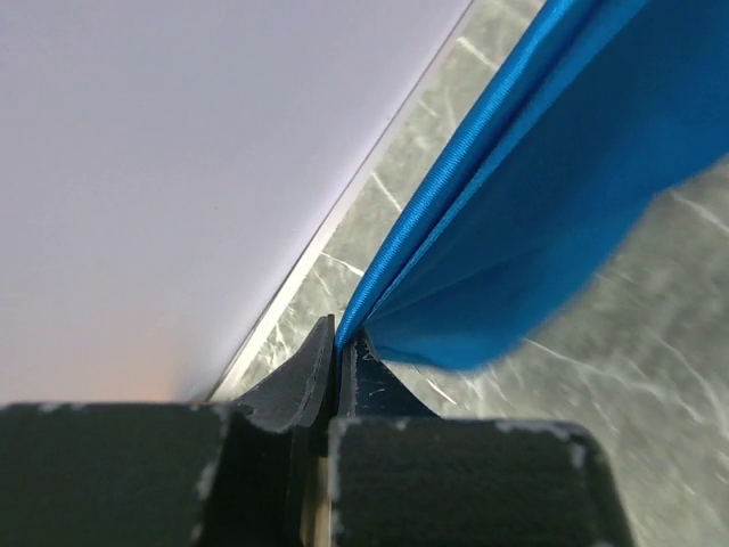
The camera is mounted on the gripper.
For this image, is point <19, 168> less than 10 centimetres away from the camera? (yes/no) no
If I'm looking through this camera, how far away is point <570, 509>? Maybe 2.9 centimetres.
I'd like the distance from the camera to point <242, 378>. It's about 45.7 centimetres away.
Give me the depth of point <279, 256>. Around 44.2 centimetres.
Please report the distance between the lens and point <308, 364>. Roughly 10.1 centimetres from the viewpoint.
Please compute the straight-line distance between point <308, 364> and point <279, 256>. About 35.0 centimetres.
